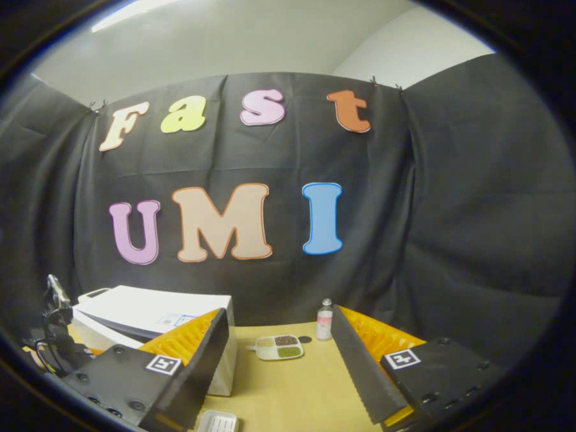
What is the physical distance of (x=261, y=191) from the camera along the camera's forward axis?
2.514ft

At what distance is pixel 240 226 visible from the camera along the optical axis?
758 millimetres

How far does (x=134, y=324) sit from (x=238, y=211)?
566 millimetres

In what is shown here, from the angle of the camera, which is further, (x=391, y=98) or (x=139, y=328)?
(x=391, y=98)

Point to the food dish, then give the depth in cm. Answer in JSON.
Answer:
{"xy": [279, 347], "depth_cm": 58.2}

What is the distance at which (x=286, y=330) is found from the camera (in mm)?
729

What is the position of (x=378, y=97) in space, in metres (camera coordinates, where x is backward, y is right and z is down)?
(-0.821, 0.475, -0.696)

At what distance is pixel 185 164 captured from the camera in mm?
744

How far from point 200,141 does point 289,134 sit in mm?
374

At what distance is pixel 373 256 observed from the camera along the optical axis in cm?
86.3

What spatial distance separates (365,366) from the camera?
0.07 m

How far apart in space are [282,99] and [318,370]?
1.20m

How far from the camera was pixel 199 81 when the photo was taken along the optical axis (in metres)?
0.79

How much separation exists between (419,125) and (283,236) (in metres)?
0.90

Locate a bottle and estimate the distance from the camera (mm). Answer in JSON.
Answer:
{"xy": [324, 320], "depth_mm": 642}

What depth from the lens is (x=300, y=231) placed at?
0.79 meters

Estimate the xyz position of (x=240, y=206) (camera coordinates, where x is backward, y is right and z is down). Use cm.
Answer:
(-75.8, -17.8, -4.3)

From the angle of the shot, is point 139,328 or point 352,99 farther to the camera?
point 352,99
